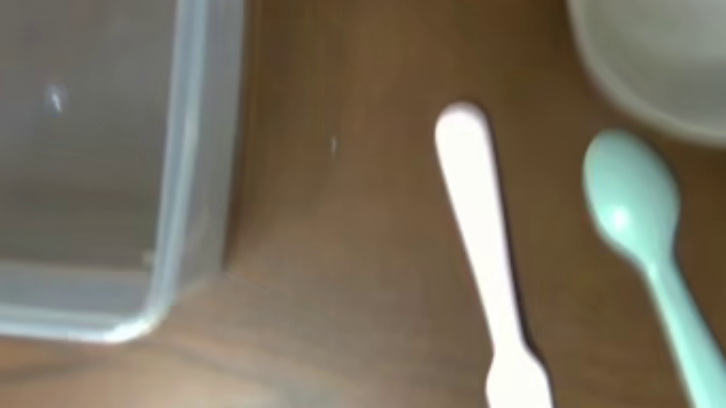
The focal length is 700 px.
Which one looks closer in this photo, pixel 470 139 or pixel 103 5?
pixel 470 139

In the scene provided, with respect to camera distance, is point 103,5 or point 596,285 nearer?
point 596,285

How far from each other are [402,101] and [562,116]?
0.067 meters

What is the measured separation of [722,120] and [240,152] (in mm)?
194

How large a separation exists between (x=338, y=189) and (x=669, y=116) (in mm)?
133

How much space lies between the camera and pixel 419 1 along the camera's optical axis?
303 millimetres

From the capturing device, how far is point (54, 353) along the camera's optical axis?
1.025 ft

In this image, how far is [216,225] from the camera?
307 millimetres

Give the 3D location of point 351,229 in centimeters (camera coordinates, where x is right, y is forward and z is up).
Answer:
(-0.5, 30.2, -1.1)

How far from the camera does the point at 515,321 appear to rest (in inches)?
11.41

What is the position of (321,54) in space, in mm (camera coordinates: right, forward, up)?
(-18, 306, 65)

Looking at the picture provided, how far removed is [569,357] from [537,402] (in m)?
0.023

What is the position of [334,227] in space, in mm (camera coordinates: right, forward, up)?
(-13, 303, -10)

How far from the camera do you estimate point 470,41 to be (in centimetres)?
30.1

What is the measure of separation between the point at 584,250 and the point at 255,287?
0.142m

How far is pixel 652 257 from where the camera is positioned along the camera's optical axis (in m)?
0.285

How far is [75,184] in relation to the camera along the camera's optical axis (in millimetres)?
312

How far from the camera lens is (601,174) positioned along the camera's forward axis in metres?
0.288

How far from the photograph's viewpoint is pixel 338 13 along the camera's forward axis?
1.004 feet

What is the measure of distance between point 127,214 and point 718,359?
259mm
